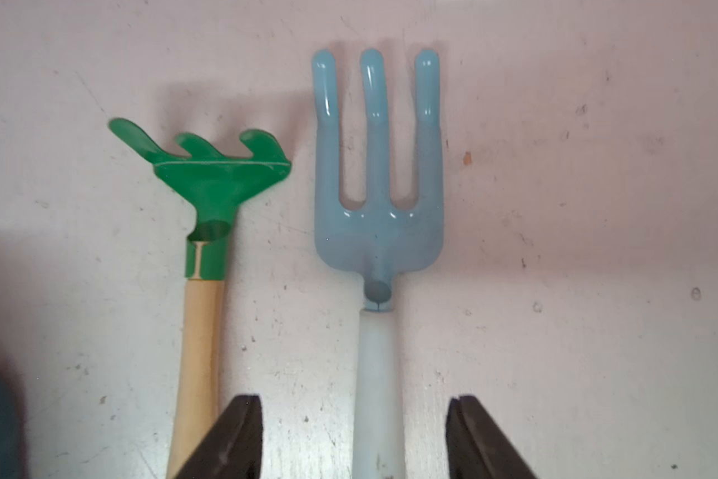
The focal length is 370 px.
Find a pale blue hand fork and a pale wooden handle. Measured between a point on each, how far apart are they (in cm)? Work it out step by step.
Pale blue hand fork: pixel (377, 241), depth ~ 18.1 cm
Pale wooden handle: pixel (203, 301), depth ~ 17.1 cm
Offset across the image ~ 8.3 cm
Depth offset = 18.1 - 17.1 = 1.0 cm
Distance = sqrt(offset across the image**2 + depth offset**2) = sqrt(8.3**2 + 1.0**2) = 8.4 cm
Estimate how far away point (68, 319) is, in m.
0.19
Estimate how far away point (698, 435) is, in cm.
18.0
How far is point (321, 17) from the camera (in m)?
0.20
